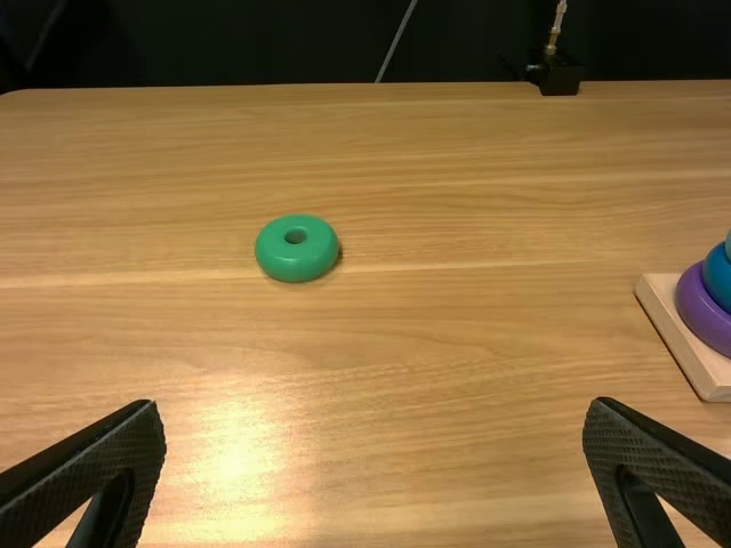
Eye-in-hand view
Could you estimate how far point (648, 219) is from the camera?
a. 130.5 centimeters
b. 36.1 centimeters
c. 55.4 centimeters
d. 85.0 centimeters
b
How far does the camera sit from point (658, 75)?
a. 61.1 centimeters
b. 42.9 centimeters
a
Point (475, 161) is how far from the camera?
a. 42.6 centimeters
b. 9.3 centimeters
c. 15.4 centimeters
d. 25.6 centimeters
a
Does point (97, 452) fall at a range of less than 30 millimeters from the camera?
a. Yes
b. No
b
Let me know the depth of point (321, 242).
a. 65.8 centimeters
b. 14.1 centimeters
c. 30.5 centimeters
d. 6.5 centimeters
c
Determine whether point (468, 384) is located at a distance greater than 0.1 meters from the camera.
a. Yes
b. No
a
